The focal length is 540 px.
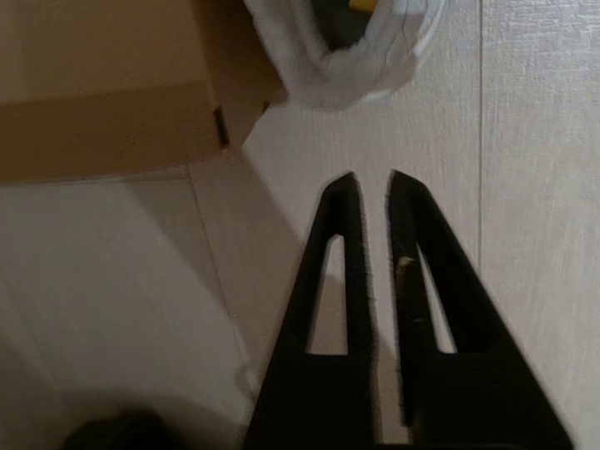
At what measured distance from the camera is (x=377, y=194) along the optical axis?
37.6 centimetres

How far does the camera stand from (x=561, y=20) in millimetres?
293

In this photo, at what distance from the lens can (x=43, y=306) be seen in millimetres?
507

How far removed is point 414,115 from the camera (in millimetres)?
339

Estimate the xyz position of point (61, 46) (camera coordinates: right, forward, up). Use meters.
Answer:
(-0.155, 0.354, 0.117)

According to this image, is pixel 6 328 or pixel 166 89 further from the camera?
pixel 6 328

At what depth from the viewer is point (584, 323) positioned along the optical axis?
0.40 metres

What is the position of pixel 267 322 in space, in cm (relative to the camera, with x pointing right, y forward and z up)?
(-2.7, 46.7, -8.3)

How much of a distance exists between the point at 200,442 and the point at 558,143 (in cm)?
44.9

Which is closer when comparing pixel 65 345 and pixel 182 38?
pixel 182 38

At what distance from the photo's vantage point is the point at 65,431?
603 mm

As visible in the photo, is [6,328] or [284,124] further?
[6,328]

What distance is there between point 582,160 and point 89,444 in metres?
0.47

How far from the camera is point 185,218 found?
0.42 meters

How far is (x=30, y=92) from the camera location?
0.38 meters

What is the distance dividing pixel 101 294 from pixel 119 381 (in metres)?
0.11

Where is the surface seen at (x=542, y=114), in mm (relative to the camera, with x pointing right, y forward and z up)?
(151, 322, 69)

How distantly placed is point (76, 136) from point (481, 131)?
0.24 meters

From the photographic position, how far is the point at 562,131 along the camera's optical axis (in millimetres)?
325

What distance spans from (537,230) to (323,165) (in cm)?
15.5

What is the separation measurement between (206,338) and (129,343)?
3.12 inches
